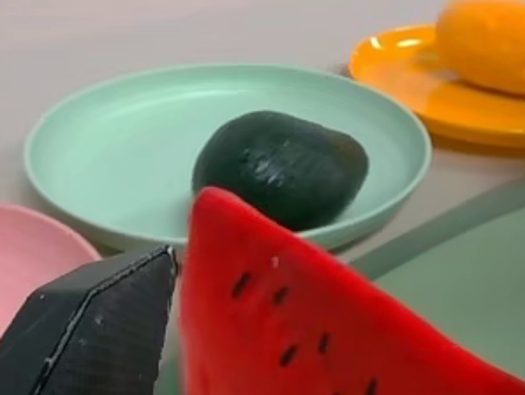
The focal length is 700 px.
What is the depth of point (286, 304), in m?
0.159
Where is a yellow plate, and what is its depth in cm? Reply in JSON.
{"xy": [395, 62], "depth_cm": 48.2}
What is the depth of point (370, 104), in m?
0.398
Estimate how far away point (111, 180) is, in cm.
32.8
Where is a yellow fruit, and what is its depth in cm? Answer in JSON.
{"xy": [504, 44], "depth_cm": 42.2}
